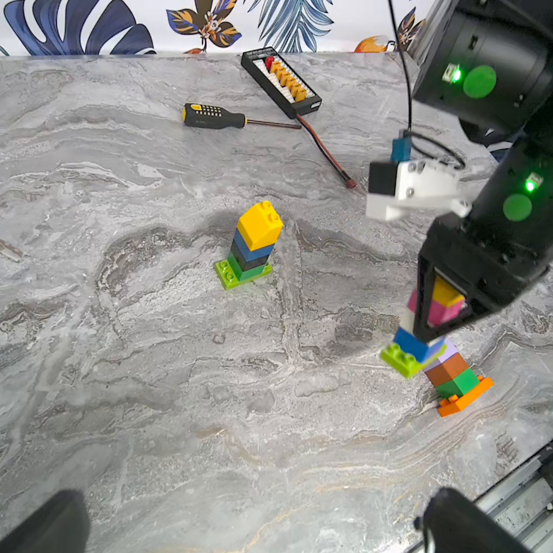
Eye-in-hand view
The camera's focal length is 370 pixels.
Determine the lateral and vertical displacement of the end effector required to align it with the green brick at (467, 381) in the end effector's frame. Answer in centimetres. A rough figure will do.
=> Right 23 cm, then down 17 cm
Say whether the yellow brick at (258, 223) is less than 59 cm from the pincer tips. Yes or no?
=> Yes
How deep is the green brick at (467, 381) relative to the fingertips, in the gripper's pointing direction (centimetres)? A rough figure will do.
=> Approx. 27 cm
